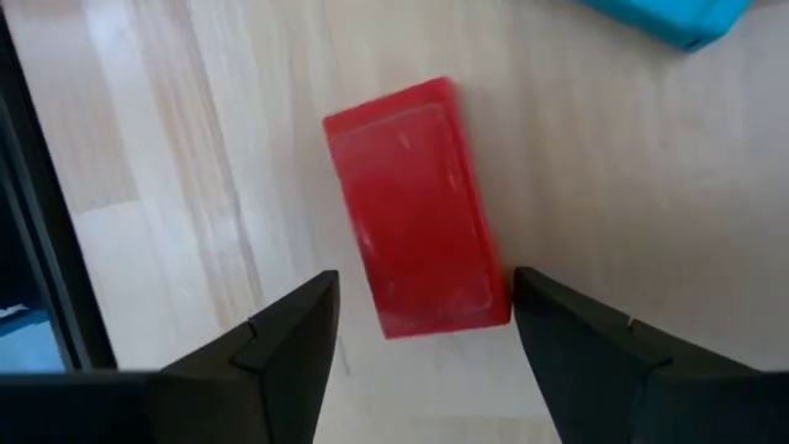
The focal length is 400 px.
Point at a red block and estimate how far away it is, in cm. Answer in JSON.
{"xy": [416, 209], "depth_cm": 9.1}
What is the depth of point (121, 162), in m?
0.15
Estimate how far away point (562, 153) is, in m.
0.10
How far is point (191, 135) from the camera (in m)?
0.14
